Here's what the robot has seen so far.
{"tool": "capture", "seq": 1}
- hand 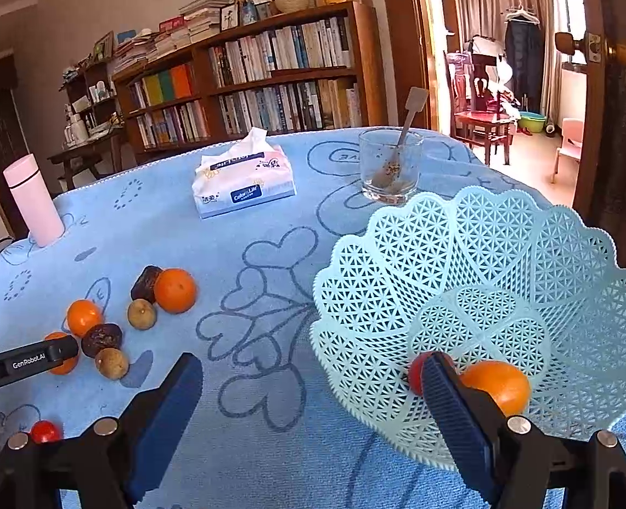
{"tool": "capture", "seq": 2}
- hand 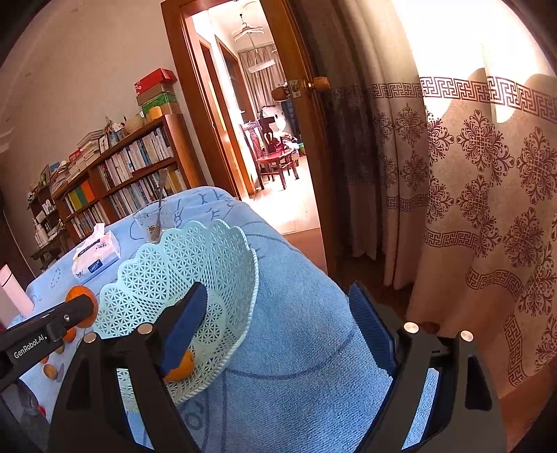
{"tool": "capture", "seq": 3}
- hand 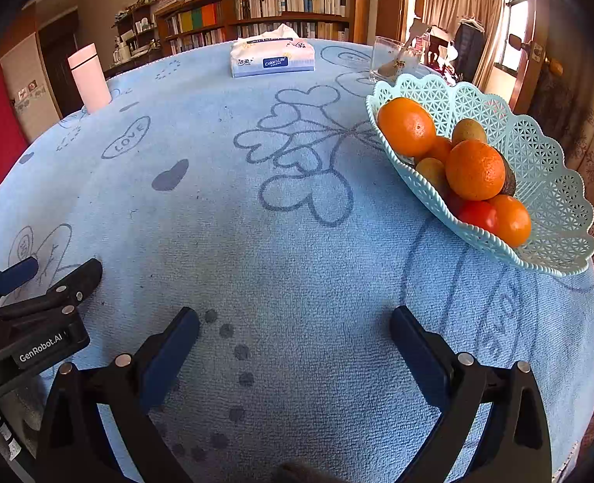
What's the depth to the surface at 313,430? 77 mm
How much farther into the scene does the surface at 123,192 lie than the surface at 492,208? 59 mm
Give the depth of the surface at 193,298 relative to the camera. 114 mm
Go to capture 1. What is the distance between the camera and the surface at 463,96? 2458 mm
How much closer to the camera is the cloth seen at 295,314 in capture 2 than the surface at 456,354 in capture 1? 43 mm
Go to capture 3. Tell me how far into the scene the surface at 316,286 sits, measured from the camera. 118 mm
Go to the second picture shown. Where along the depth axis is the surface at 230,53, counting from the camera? 2943 mm
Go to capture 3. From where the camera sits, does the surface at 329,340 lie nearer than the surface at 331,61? yes
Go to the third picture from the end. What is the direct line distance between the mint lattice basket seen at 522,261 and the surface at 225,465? 254 mm
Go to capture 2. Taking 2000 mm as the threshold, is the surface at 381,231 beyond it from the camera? no
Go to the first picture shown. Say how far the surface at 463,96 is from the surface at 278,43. 1946 mm
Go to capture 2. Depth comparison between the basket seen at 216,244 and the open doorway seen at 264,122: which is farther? the open doorway
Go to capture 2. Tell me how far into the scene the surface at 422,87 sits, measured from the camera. 320 mm
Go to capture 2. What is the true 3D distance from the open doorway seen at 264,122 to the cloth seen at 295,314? 3099 mm
